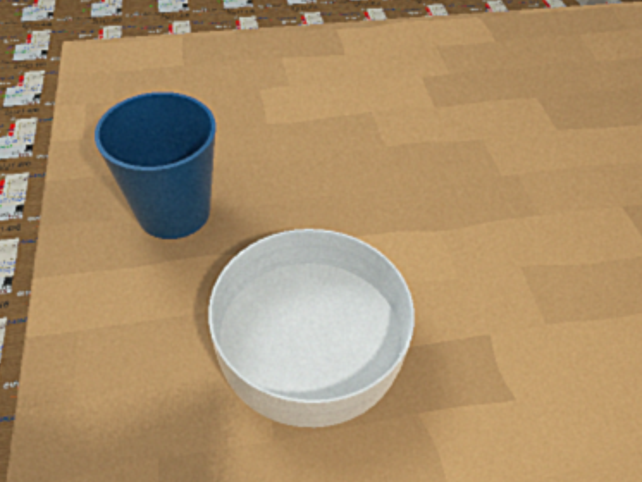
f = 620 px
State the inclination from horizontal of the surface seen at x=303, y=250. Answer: 87 deg
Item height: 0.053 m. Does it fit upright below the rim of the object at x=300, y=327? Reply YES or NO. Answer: NO
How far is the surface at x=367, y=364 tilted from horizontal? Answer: 0 deg
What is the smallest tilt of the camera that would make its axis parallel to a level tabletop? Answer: 50 deg
